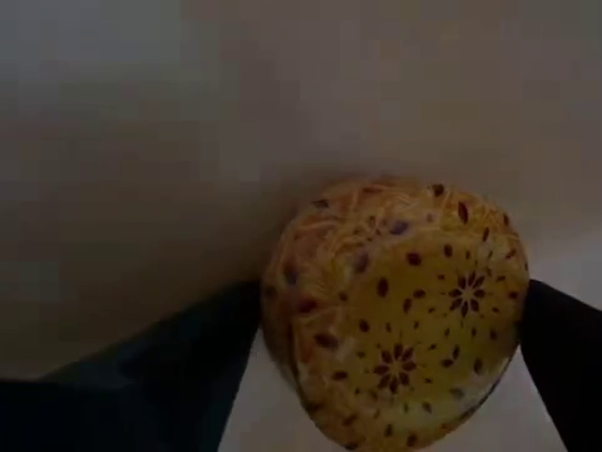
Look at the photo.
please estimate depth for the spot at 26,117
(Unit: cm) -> About 9.4 centimetres.
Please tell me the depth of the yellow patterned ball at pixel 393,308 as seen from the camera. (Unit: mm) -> About 79 millimetres.
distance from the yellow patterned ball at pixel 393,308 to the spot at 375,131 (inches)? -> About 2.3 inches.
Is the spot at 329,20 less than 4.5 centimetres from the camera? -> No.
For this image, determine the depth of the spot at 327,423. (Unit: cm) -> About 8.2 centimetres.
